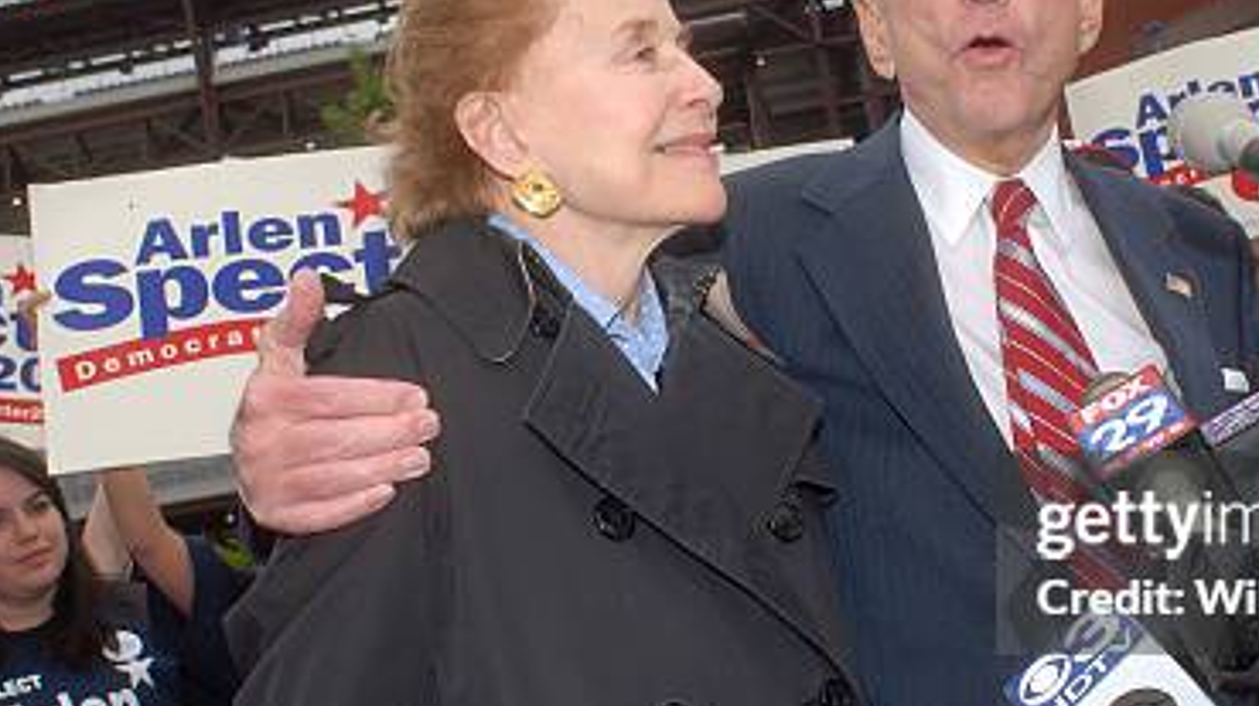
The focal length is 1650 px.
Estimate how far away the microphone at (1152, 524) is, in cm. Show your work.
Edge pixels: (1111, 374), (1221, 681)
Actual size across the view ≈ 28.7 cm
Size in pixels = √((1221 − 1111)² + (681 − 374)²) = 326 px
Distance from the camera = focal length × actual size / size in pixels = 1650 × 28.7 / 326 = 145.3 cm
